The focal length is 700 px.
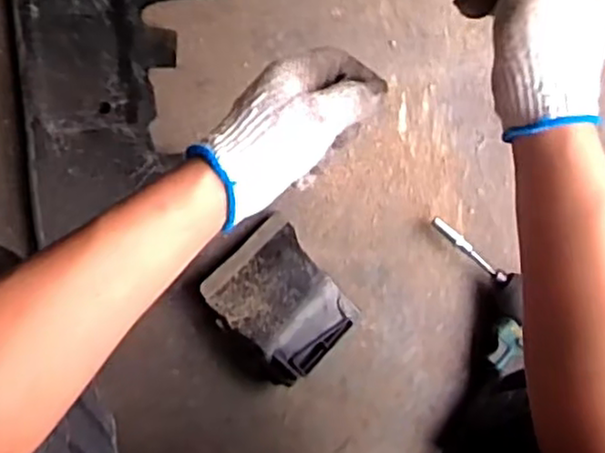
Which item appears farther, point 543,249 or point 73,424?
point 73,424

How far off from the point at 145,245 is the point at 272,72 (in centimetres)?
13.3

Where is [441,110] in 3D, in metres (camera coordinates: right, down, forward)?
(0.151, -0.127, 0.756)

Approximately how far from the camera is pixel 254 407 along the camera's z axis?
2.447 feet

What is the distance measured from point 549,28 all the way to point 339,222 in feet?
1.367

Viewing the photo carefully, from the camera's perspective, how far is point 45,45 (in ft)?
2.289

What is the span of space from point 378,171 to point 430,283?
135 mm

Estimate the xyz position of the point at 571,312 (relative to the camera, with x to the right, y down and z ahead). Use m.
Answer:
(0.150, 0.048, 0.385)

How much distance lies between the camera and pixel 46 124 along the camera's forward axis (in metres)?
0.694

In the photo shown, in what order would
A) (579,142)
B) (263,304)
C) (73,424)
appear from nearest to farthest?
(579,142), (73,424), (263,304)

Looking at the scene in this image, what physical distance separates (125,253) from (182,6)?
16.50 inches

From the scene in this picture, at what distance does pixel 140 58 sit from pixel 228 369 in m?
0.331

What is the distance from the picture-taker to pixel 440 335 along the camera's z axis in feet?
2.484

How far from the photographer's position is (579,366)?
0.384 m

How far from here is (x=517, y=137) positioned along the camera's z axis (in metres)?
0.393

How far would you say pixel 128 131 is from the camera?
0.702 meters

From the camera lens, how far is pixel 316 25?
730 mm

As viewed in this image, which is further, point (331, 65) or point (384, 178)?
point (384, 178)

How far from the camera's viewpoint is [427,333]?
757 mm

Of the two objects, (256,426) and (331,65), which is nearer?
(331,65)

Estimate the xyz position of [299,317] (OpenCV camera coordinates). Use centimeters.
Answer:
(-0.3, 9.4, 71.8)

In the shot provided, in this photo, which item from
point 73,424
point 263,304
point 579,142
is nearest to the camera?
point 579,142

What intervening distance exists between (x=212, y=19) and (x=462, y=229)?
13.68 inches
